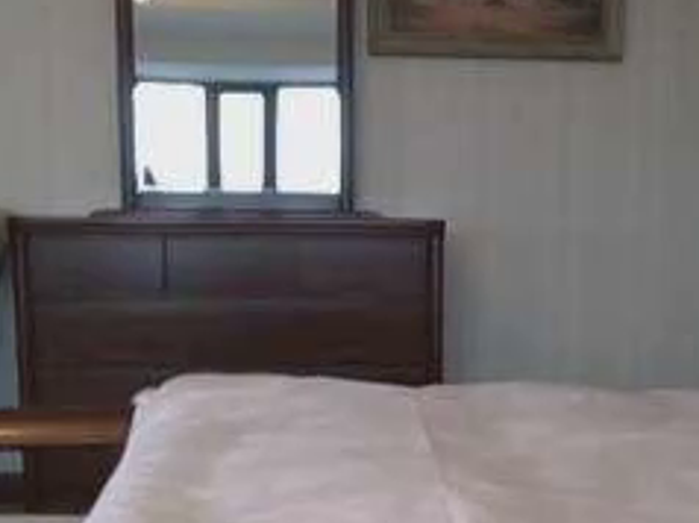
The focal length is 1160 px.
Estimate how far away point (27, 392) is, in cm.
308.6
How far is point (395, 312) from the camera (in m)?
3.19
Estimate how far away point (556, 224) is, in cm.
370.6
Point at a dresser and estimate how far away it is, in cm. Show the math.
Location: (127, 301)
Endpoints: (15, 315), (438, 297)
Size in pixels = √((438 - 15)² + (315 - 297)²) = 423 px
Real size ≈ 112.2 cm
Depth = focal length × real size / size in pixels = 1160 × 112.2 / 423 = 307.7 cm
